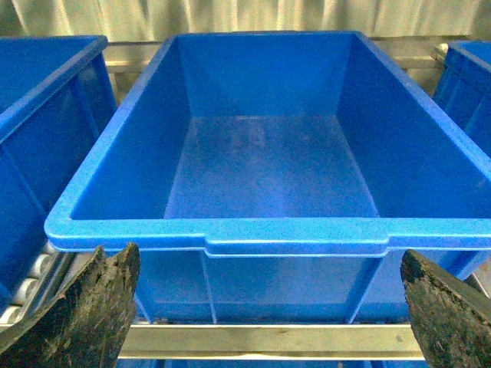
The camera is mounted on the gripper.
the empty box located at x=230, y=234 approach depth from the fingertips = 78 millimeters
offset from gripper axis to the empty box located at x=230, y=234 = 18 millimeters to the left, 54 millimeters down
